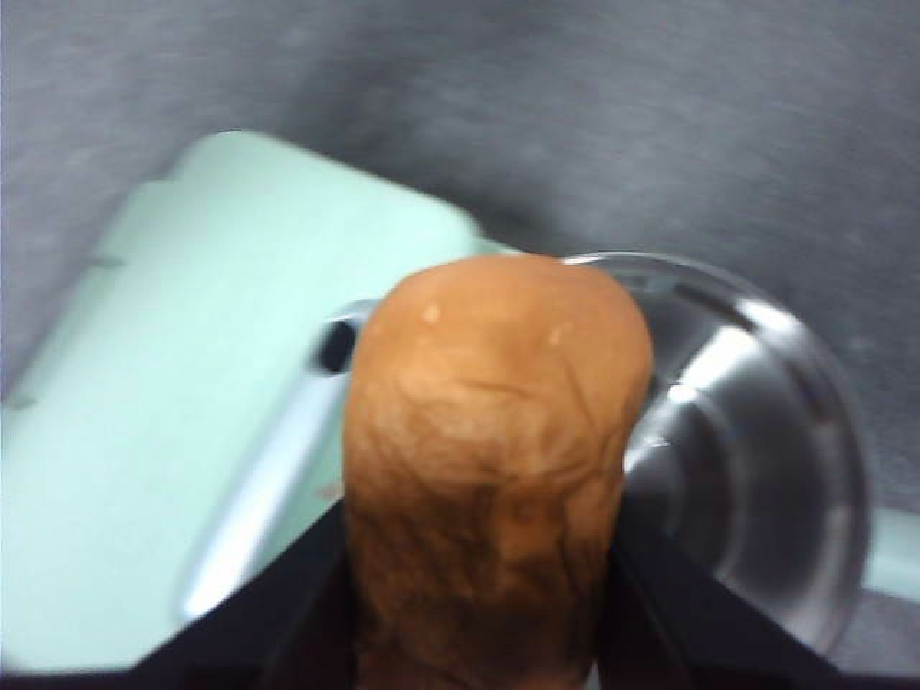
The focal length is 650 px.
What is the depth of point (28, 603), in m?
0.27
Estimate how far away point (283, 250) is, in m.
0.30
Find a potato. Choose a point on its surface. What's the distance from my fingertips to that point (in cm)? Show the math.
Where the fingertips would meet: at (476, 498), depth ≈ 12.3 cm
Potato: at (496, 460), depth ≈ 7.3 cm
Ahead = object depth − fingertip depth = 7.3 − 12.3 = -5.0 cm
Right of the fingertips ≈ 0.2 cm
Down from the fingertips ≈ -1.6 cm
Straight-line distance = √(ahead² + right² + down²) = √((-5.0)² + 0.2² + (-1.6)²) = 5.3 cm
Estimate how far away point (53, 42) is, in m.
0.47
